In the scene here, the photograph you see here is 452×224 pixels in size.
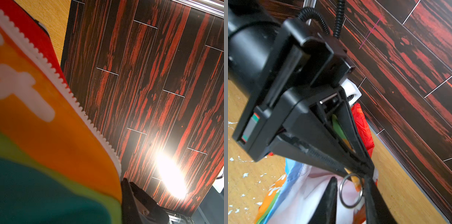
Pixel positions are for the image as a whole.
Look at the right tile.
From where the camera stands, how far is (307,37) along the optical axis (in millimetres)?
62

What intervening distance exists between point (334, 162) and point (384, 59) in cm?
49.8

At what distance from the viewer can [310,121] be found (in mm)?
74

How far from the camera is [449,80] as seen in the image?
1.233 feet

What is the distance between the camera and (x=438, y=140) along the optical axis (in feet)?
1.49

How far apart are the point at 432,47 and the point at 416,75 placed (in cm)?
9.2

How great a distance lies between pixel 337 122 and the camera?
122 mm

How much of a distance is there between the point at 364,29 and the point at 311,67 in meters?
0.53

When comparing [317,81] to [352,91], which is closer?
[317,81]

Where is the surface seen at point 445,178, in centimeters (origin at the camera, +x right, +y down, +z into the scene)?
(43.4, 25.7, 48.6)

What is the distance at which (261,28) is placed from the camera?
0.09 m

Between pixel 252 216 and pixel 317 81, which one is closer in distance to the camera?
pixel 317 81

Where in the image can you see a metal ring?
[342, 190]

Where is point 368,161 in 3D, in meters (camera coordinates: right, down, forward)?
(0.025, 0.040, 0.108)

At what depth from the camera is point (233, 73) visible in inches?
3.60

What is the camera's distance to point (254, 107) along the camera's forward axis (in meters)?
0.08

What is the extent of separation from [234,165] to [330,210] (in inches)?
14.49

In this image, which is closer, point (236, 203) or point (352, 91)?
point (352, 91)
